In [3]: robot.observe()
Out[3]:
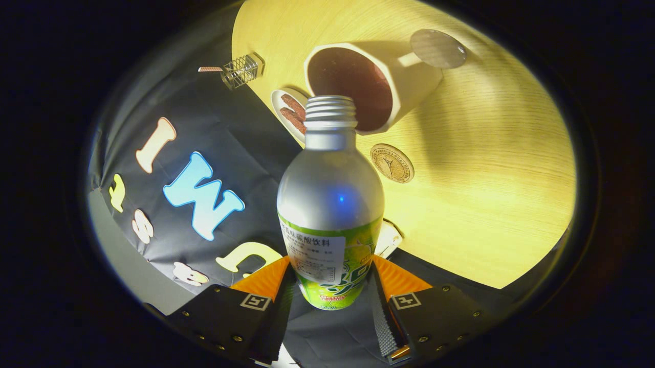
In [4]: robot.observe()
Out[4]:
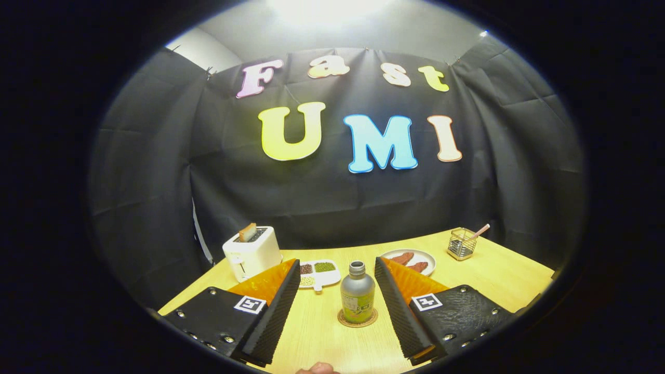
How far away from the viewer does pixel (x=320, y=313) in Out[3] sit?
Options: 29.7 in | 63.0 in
29.7 in
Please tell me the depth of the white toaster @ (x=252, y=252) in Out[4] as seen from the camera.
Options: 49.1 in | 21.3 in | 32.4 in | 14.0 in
14.0 in
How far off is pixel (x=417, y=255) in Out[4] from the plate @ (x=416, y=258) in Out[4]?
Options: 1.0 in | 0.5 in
1.0 in
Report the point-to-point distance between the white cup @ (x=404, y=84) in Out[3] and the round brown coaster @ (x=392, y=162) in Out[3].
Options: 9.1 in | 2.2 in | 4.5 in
9.1 in
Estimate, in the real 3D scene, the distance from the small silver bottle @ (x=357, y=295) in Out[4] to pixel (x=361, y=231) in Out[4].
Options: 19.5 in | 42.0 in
19.5 in
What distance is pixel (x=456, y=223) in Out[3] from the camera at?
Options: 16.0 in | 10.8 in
10.8 in
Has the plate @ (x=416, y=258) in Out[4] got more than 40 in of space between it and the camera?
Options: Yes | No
No
